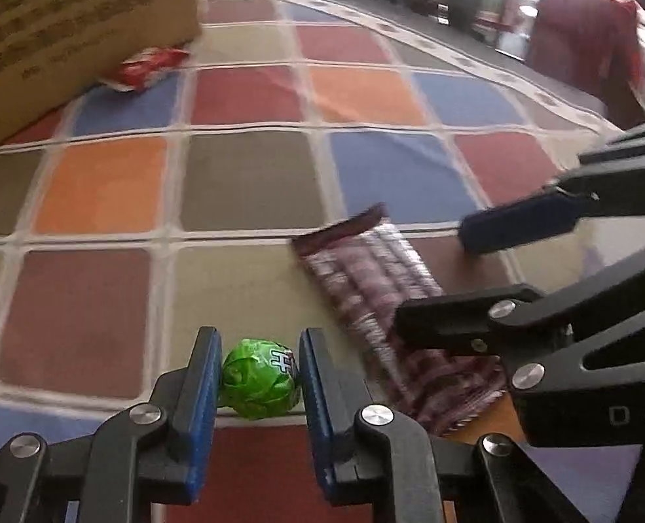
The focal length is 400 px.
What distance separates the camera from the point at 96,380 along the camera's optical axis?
126 millimetres

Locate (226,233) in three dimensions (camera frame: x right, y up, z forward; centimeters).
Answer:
(-4.1, 1.2, 16.9)

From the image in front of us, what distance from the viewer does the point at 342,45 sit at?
0.909ft

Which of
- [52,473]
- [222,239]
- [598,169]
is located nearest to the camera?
[52,473]

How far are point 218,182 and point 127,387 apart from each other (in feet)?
0.340

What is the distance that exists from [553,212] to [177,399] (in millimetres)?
139

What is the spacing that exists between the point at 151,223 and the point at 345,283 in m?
0.089

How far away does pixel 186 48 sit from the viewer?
0.259 metres

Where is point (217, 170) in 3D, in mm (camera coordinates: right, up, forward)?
(-51, 44, 189)

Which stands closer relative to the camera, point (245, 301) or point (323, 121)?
point (245, 301)

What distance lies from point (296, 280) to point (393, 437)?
93 mm

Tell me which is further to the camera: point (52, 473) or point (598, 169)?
point (598, 169)

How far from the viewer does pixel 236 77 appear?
23.8 cm

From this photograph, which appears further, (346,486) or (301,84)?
(301,84)

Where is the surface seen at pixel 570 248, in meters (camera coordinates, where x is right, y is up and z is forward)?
(0.129, 0.005, 0.181)

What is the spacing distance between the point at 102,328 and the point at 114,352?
0.039 feet

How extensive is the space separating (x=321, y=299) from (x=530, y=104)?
22.8cm

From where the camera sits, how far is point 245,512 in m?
0.110

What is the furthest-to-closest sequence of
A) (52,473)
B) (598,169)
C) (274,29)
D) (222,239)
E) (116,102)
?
(274,29), (116,102), (222,239), (598,169), (52,473)

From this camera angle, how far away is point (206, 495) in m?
0.111

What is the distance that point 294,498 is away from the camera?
0.373 feet

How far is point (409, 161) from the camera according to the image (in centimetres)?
20.7

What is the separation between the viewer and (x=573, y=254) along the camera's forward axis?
0.179 meters
